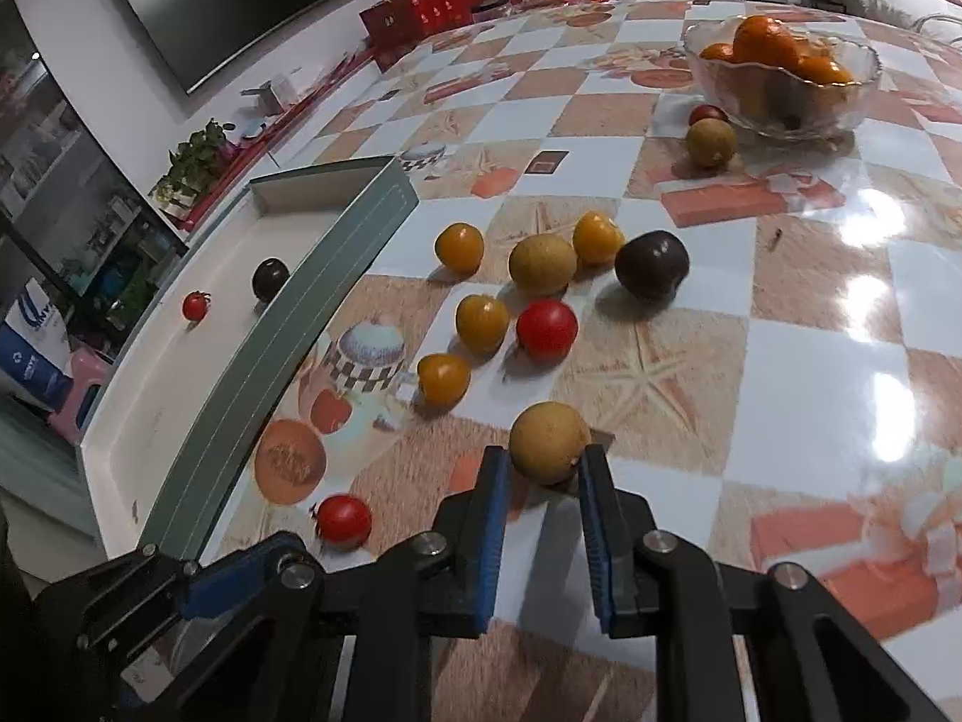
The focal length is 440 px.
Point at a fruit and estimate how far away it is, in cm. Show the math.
Position in the image: (549, 437)
Endpoints: (526, 476), (567, 406)
Span in pixels = sqrt((567 - 526)^2 + (476 - 406)^2) = 81 px
True span: about 2.4 cm
Distance from the camera = focal length * true span / span in pixels = 440 * 2.4 / 81 = 13.0 cm
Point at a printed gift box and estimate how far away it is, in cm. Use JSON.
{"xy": [884, 553], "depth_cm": 9.1}
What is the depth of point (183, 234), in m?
1.264
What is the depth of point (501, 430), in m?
0.154
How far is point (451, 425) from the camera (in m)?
0.161
